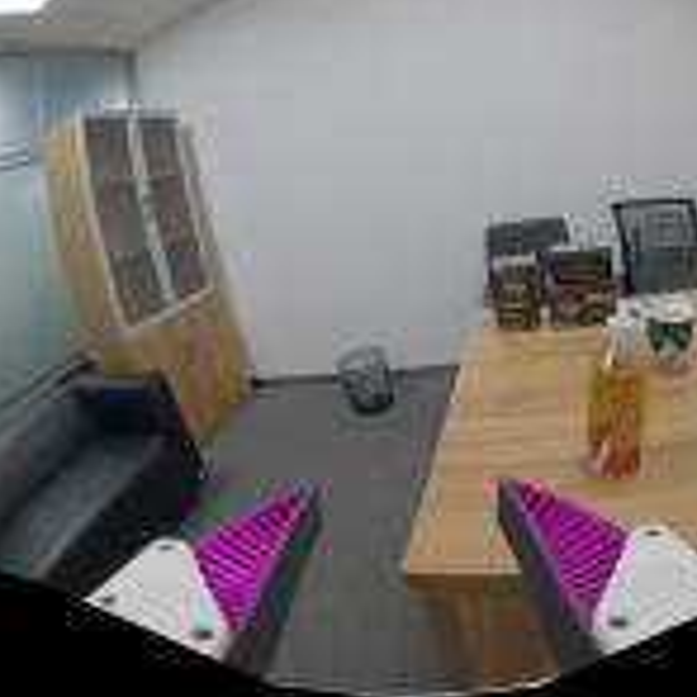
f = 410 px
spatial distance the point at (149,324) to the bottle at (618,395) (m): 1.92
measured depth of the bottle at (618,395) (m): 0.36
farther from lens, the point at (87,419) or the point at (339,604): point at (87,419)
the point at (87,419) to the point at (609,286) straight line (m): 1.98
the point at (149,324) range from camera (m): 1.82
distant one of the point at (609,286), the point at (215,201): point at (215,201)
